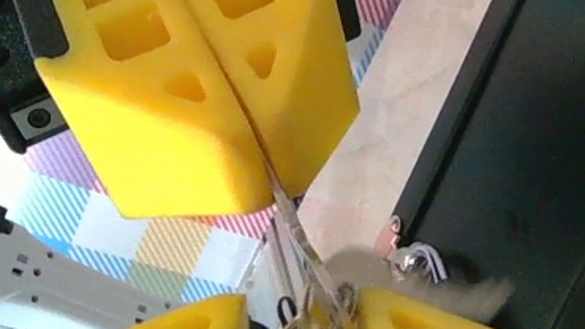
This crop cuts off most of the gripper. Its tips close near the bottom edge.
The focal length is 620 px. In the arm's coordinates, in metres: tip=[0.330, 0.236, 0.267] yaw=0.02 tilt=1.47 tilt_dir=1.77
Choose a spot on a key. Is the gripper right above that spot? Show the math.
Key: at (279, 201)
Going straight down, the gripper lands: below the picture
Offset right in the picture: about 0.014 m
Offset up in the picture: about 0.008 m
Picture right, in the arm's axes = (cos(yaw), sin(yaw)) = (cos(0.02), sin(0.02)) = (1.000, 0.020)
Picture up, in the arm's axes = (-sin(yaw), cos(yaw)) = (-0.020, 1.000)
Move = offset right * picture right + offset up * picture up = 0.014 * (1.000, 0.020) + 0.008 * (-0.020, 1.000) = (0.014, 0.008) m
Target = tip + move = (0.330, 0.236) + (0.014, 0.008) = (0.344, 0.244) m
Length of the move = sqrt(0.014^2 + 0.008^2) = 0.016 m
Lined up (within 0.02 m)? 0.016 < 0.02, so yes
